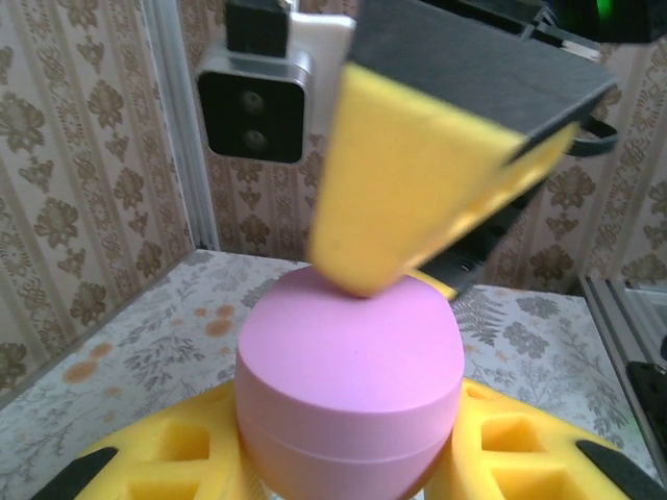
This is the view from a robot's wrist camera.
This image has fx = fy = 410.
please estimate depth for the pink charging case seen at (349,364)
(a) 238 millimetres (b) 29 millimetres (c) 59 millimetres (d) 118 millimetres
(c) 59 millimetres
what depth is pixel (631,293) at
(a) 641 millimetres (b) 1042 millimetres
(a) 641 millimetres
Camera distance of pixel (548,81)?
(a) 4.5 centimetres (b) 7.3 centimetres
(b) 7.3 centimetres
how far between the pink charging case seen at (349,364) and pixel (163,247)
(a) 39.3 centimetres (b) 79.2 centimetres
(b) 79.2 centimetres
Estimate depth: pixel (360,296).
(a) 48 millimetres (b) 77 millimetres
(b) 77 millimetres
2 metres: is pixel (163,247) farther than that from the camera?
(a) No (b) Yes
(a) No
